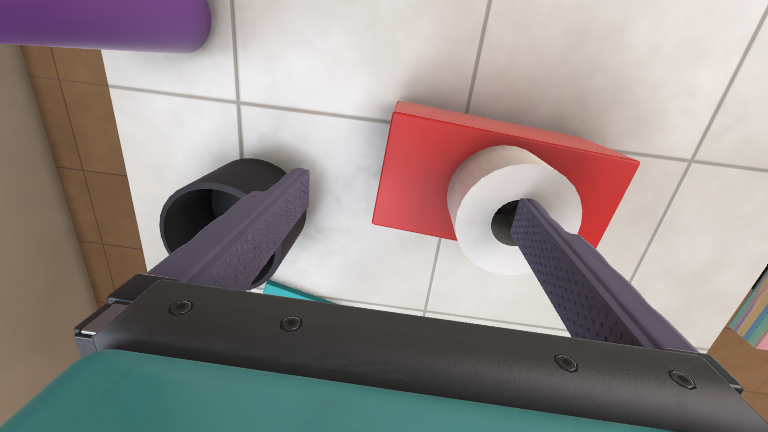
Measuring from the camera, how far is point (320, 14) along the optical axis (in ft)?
0.956

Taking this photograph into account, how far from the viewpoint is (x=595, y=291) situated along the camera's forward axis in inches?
4.67

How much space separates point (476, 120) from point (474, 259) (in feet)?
0.410

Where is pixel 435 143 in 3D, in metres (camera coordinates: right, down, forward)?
(0.037, -0.052, 0.241)

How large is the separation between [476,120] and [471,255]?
123mm

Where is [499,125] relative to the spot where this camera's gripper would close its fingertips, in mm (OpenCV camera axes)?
(79, -66, 70)

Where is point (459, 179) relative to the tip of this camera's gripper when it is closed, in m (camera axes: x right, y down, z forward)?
(0.035, -0.016, 0.022)

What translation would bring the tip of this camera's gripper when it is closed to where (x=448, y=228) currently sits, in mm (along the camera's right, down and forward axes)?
(35, 19, 60)

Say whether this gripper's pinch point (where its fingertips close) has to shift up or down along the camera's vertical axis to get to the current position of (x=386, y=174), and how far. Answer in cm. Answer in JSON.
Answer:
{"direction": "up", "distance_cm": 2.2}

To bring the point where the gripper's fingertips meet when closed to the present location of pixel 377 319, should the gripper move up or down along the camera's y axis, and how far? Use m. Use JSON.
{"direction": "down", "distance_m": 0.032}

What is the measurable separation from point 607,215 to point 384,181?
0.561 ft

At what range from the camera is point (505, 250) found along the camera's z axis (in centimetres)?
21.6

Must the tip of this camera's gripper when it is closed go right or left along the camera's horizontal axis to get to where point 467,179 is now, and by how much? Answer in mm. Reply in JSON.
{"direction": "right", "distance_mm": 37}

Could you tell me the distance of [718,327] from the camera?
395mm

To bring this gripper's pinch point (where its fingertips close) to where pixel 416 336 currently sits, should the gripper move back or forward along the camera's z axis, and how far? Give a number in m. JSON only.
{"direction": "back", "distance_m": 0.135}

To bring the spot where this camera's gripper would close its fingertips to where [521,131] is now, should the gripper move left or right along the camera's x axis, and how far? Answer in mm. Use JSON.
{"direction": "right", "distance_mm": 93}

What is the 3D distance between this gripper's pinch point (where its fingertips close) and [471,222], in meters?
0.040

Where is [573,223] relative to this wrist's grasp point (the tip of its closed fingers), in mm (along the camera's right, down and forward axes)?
(99, 14, -2)

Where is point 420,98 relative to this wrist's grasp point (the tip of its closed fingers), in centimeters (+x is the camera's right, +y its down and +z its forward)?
(1.7, -10.1, 10.7)

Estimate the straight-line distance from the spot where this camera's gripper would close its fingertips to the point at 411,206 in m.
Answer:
0.055
